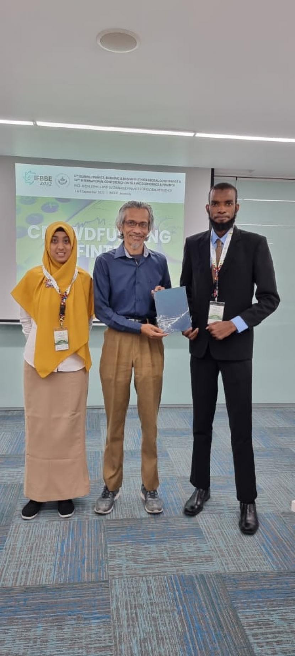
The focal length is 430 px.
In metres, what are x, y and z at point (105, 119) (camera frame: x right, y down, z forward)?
(-0.29, -1.42, 2.92)

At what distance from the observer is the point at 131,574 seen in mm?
1902

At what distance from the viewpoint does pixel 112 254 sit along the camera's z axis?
2.27m

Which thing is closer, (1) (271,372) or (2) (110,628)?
(2) (110,628)

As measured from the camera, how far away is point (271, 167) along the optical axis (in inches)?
162

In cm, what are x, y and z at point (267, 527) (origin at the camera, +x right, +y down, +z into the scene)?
(65, 108, 231)

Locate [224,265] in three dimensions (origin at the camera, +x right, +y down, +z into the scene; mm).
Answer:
(381, -309, 2123)

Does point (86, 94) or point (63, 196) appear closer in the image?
point (86, 94)

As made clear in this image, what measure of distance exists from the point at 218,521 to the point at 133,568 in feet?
1.99

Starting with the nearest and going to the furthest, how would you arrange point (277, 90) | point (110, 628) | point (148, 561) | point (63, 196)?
1. point (110, 628)
2. point (148, 561)
3. point (277, 90)
4. point (63, 196)

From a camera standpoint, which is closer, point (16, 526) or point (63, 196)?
point (16, 526)

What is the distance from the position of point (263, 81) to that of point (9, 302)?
9.83 feet

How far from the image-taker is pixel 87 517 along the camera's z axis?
236 centimetres

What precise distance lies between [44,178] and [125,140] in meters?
1.14

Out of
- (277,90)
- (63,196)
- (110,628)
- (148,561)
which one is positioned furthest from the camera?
(63,196)

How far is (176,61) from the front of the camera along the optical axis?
213 cm

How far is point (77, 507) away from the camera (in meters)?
2.46

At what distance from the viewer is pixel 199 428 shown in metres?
2.34

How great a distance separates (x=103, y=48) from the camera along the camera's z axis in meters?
2.01

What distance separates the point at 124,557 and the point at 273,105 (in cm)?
267

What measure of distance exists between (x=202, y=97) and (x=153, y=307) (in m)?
1.31

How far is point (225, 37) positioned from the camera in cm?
191

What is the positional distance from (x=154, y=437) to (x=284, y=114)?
2.20 metres
